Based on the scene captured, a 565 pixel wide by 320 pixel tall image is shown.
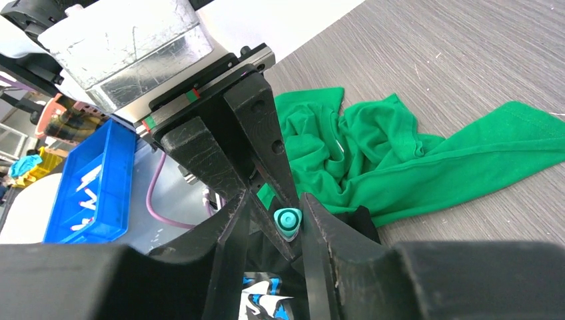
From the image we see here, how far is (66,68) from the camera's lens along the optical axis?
3.17 inches

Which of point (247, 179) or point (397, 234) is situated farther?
point (397, 234)

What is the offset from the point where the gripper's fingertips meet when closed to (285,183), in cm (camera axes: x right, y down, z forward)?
(0.7, -0.6, 2.7)

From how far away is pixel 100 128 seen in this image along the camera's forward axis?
2.641 feet

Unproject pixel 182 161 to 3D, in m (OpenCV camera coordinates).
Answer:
(-0.047, -0.001, 0.139)

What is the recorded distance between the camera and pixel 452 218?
0.345m

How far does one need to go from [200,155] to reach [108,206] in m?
0.615

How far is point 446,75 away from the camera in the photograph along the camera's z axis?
1.421 feet

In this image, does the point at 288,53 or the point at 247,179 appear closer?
the point at 247,179

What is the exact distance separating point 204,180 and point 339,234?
0.290ft

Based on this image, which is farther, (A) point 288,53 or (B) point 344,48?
(A) point 288,53

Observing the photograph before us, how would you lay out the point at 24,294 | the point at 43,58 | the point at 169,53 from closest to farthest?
the point at 24,294
the point at 169,53
the point at 43,58

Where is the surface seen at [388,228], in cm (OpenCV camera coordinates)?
(14.4, 8.5, 37.8)

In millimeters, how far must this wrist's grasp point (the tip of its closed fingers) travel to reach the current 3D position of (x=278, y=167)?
27

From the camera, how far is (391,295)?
0.037 m

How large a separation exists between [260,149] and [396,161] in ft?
0.889

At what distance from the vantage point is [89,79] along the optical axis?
83mm

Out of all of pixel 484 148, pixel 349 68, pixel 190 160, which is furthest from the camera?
pixel 349 68

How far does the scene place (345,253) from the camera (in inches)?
2.84

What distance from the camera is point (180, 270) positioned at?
0.045 meters

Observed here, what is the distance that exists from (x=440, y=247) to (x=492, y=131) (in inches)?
15.80

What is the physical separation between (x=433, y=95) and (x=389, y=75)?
0.088m

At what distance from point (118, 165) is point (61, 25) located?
73.8 cm

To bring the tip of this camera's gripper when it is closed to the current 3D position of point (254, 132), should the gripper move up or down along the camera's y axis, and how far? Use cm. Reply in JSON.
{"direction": "up", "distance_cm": 3.4}

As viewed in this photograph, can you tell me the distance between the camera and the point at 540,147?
0.318 meters

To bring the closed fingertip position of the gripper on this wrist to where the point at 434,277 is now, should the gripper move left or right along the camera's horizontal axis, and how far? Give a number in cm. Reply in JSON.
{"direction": "right", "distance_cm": 2.0}

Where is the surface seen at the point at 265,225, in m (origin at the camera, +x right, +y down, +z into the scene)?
(-0.008, 0.039, 0.182)
